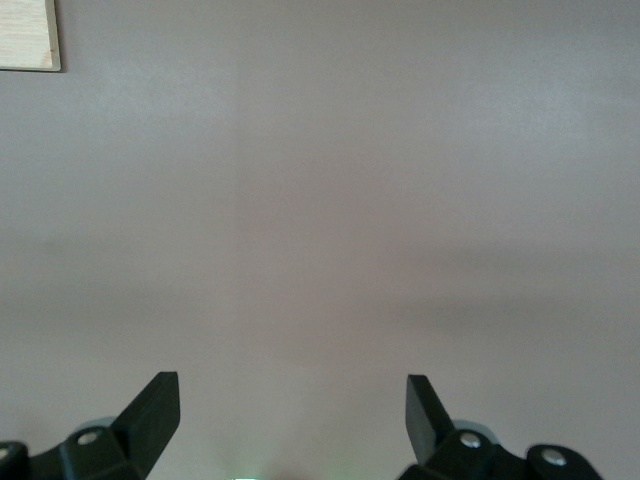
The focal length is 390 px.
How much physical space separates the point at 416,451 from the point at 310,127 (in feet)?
1.47

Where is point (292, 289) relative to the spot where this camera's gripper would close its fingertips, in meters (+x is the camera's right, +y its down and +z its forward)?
(-0.033, 0.010, 0.402)

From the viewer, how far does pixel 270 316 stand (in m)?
0.57

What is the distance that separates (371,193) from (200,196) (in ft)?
0.78

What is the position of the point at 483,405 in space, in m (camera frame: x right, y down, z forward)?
(0.253, 0.258, 0.604)

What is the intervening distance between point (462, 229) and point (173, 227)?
40.8 centimetres

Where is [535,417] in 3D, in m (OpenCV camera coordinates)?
(0.337, 0.279, 0.607)

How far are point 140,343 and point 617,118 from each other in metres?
0.75

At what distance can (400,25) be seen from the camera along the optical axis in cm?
48.8

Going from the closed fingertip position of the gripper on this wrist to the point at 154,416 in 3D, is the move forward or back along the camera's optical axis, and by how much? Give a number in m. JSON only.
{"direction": "back", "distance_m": 0.036}

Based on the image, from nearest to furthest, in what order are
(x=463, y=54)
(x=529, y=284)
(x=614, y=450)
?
(x=463, y=54), (x=529, y=284), (x=614, y=450)

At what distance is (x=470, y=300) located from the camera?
566 millimetres

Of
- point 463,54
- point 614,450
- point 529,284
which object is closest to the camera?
point 463,54

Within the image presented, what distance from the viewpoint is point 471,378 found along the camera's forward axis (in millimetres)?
594

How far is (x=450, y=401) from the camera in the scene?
60.2 cm

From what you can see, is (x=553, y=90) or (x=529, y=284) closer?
(x=553, y=90)

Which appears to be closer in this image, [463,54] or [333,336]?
[463,54]

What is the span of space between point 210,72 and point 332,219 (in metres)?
0.25

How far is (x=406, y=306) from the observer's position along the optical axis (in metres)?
0.57

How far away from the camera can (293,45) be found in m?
0.49

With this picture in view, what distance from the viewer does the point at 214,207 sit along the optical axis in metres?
0.54

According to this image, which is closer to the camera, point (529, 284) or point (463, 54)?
point (463, 54)

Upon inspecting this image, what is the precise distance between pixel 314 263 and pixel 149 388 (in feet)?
1.40

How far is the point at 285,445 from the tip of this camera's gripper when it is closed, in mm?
535

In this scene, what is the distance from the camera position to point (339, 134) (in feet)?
1.70

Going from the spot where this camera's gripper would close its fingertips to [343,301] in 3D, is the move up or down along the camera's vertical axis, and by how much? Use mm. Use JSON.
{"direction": "down", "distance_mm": 28}

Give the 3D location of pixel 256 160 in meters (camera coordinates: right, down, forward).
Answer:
(-0.090, -0.110, 0.526)
